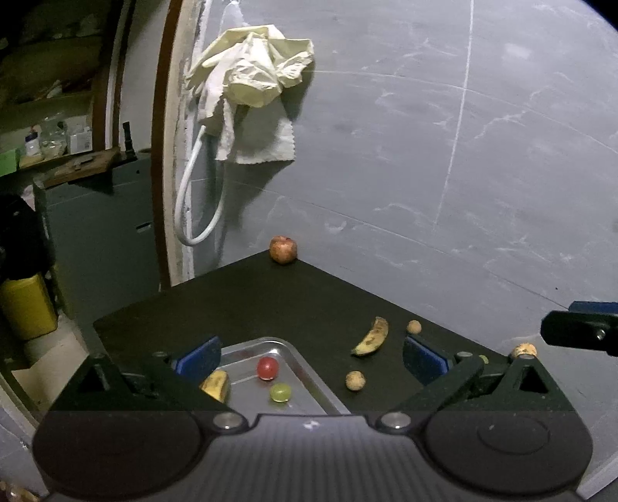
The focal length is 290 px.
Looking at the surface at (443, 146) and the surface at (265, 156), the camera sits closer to the surface at (443, 146).
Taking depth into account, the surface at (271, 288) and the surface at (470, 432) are 0.539 metres apart.
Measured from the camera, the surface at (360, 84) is 0.470 metres away.
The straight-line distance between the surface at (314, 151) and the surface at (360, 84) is 0.178 metres.
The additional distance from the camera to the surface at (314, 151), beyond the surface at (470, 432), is 0.534 metres.
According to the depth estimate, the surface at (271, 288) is 0.573 metres from the camera.
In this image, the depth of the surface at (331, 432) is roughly 0.055 metres.
